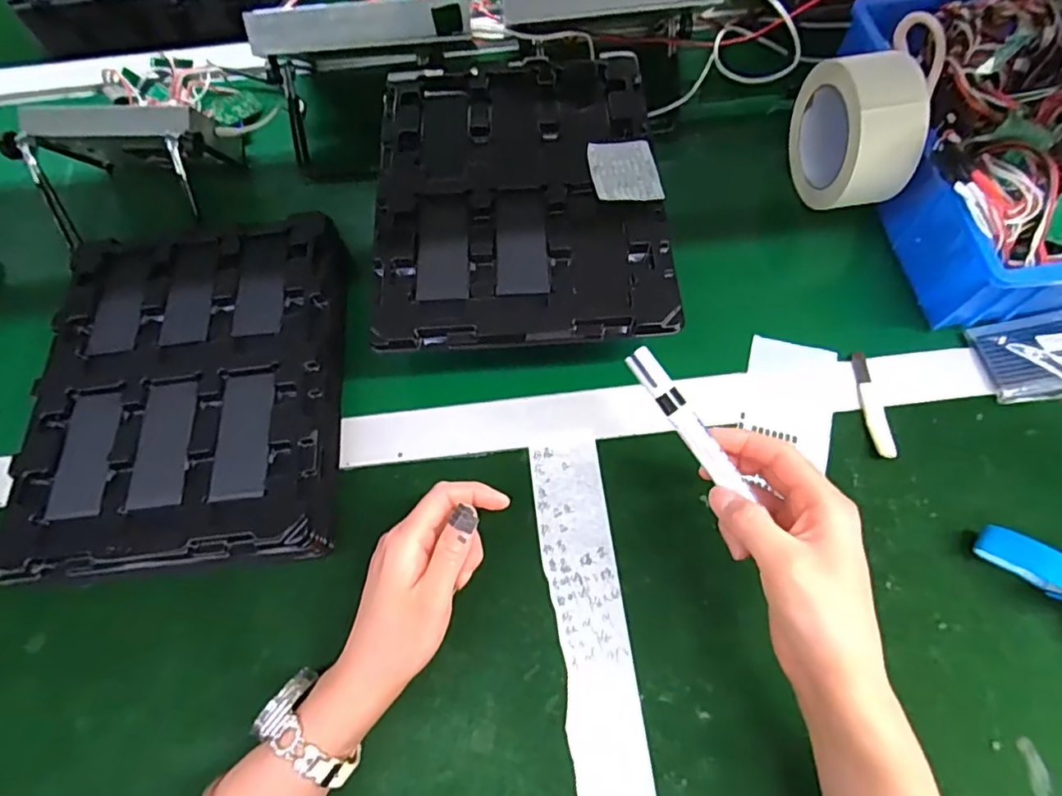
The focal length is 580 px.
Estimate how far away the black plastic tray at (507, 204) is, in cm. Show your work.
Edges: (375, 206), (665, 206)
Physical size: about 22.7 cm
Size in the image = 665 - 375 = 290 px
Distance from the camera = focal length * physical size / size in the image = 580 * 22.7 / 290 = 45.4 cm
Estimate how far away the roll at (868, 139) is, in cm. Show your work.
Edges: (859, 54), (859, 205)
Physical size: about 12.2 cm
Size in the image = 205 - 54 = 151 px
Distance from the camera = focal length * physical size / size in the image = 580 * 12.2 / 151 = 46.9 cm
